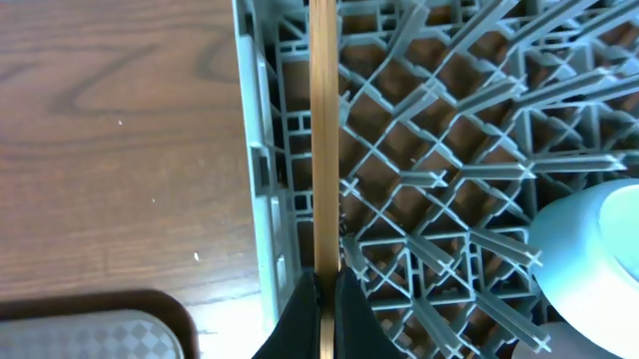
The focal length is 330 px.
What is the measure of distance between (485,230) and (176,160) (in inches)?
10.79

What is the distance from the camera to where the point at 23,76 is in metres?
0.297

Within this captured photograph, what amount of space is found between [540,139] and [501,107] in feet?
0.135

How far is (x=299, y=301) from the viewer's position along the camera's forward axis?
2.83 inches

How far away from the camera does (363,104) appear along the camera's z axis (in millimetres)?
284

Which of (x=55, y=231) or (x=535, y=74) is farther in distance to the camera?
(x=55, y=231)

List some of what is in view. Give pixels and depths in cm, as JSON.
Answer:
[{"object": "rack", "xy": [420, 150], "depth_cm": 28.3}, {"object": "chopstick", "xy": [323, 130], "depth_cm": 8.7}, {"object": "small bowl", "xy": [594, 260], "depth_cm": 18.9}]

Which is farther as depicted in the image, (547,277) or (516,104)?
(516,104)

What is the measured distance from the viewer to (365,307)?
69 millimetres

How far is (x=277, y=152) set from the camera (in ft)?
0.864

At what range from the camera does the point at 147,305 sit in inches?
11.58

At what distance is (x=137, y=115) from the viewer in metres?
0.294

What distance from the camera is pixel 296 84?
0.939 ft

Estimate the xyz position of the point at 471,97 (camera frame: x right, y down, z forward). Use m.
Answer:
(0.118, -0.062, 0.245)

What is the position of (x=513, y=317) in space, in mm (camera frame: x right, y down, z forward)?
(143, 101, 233)

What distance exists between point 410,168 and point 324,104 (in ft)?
0.690

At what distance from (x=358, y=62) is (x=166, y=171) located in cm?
19.8

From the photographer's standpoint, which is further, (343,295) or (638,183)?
(638,183)
